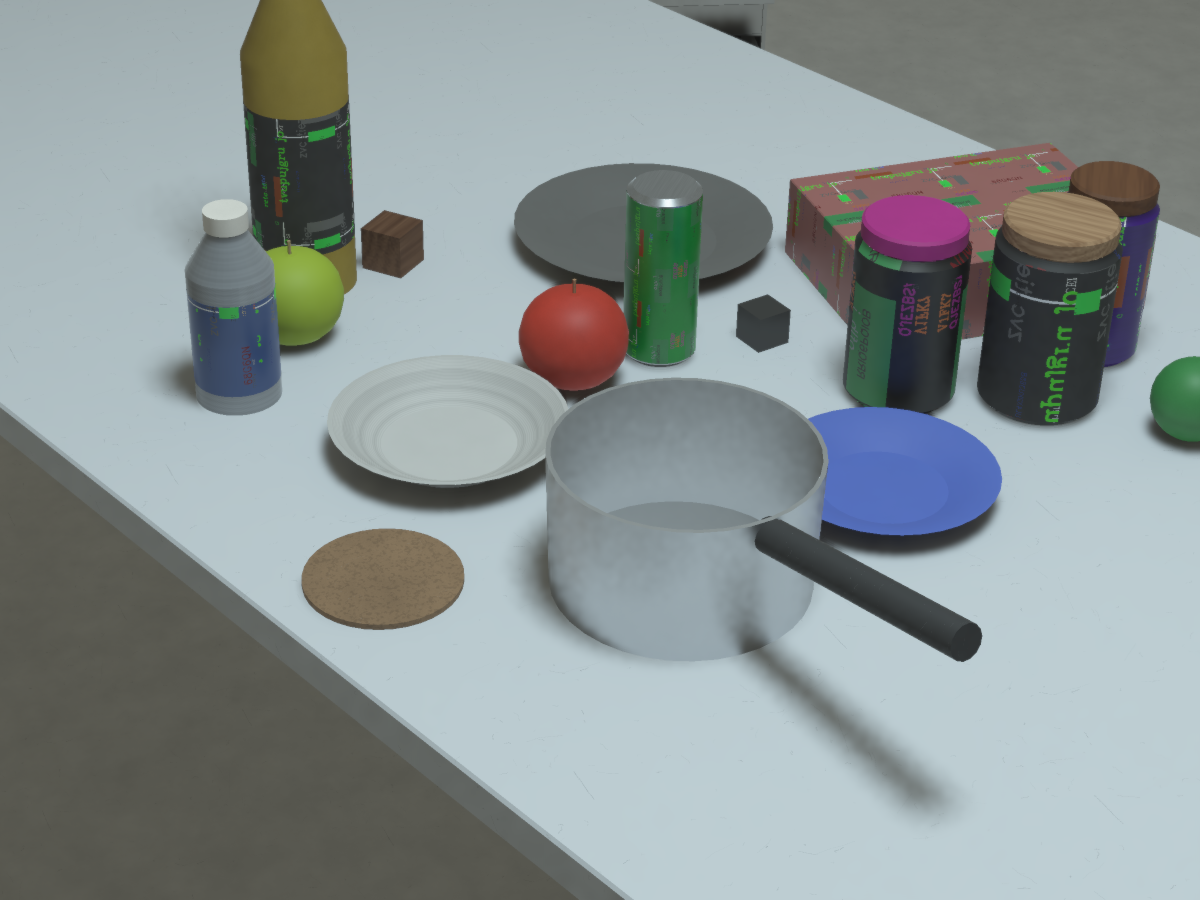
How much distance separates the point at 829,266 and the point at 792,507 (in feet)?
1.381

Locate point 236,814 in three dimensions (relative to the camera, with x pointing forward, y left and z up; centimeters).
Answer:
(240.5, 38.2, -38.3)

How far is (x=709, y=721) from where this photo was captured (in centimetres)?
131.2

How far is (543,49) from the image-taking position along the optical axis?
2111 millimetres

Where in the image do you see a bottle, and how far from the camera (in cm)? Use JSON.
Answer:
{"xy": [233, 315], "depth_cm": 153.3}

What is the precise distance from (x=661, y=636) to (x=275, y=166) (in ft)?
1.673

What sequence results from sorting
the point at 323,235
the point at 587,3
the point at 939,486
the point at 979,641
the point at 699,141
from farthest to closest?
the point at 587,3 → the point at 699,141 → the point at 323,235 → the point at 939,486 → the point at 979,641

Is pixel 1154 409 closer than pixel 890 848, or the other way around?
pixel 890 848

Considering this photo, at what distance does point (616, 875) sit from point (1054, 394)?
536 mm

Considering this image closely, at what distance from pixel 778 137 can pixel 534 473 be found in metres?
0.559

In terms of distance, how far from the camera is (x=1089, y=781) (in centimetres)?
127.5

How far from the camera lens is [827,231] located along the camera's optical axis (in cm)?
170.0

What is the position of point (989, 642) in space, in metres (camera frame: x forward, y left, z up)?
(1.378, -0.234, -0.116)

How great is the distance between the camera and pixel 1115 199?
1574 mm

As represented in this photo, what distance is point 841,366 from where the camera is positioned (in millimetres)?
1645

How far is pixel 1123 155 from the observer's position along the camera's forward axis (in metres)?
3.774

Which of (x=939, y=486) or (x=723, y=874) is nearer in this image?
(x=723, y=874)

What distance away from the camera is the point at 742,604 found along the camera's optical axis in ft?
4.402
